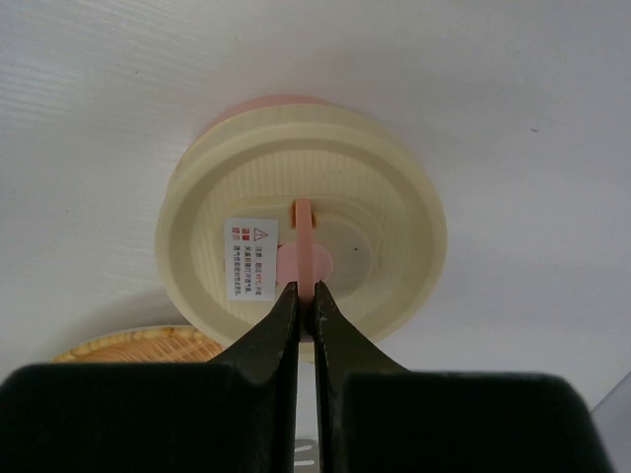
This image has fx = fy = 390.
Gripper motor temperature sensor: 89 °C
> At what distance from the camera does the spot at pixel (542, 319) appear (mm)? Just the number.
297
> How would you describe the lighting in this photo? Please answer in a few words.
Dim, with dark shadows
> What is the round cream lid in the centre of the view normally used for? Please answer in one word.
Covering
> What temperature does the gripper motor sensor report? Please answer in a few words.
89 °C
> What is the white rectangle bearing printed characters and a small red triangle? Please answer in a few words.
A warning label
> What's the camera depth reading for the cream lid @ (385, 227) (mm)? Just the number.
149
> Distance of the orange woven boat-shaped tray @ (134, 345) from the lens (mm)? Just the number.
241
